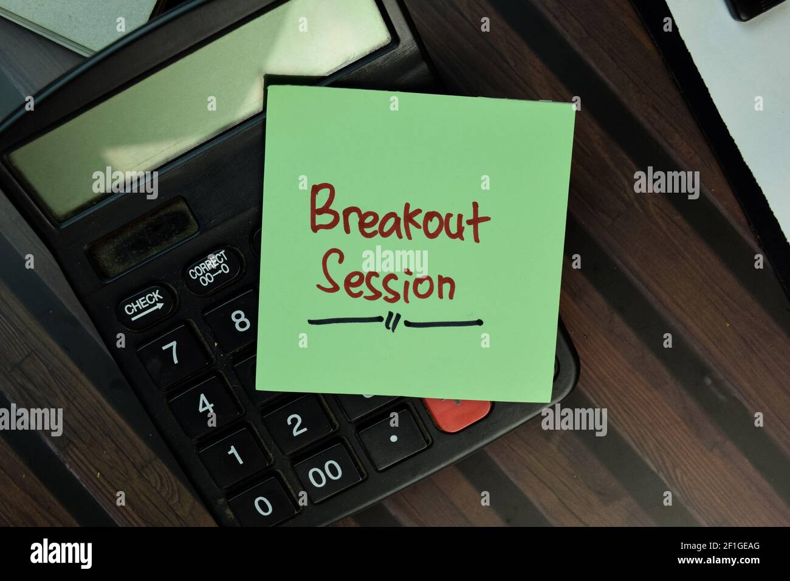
Q: If I'm looking through this camera, how far away is the numeric key at (174, 355) in cm? Answer in JSON.
A: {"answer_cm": 19.0}
Q: If I'm looking through this camera, how far away is the green sticky note in cm? Answer in JSON.
A: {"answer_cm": 19.6}
Q: If I'm looking through this camera, how far away is the red key at (456, 412) in cm? Answer in JSON.
A: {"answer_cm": 19.9}
Q: If I'm looking through this camera, how far away is pixel (606, 482) in cm? Answer in JSON.
A: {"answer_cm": 22.4}
Q: If I'm looking through this camera, how far away is pixel (216, 1) in cm? Answer in JSON.
A: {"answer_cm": 17.8}
Q: If I'm looking through this camera, how far away is pixel (59, 43) in cm? Answer in JSON.
A: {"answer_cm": 20.9}
Q: Along the viewing direction, how far away is pixel (127, 166) in cm? Answer in JSON.
A: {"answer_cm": 18.5}
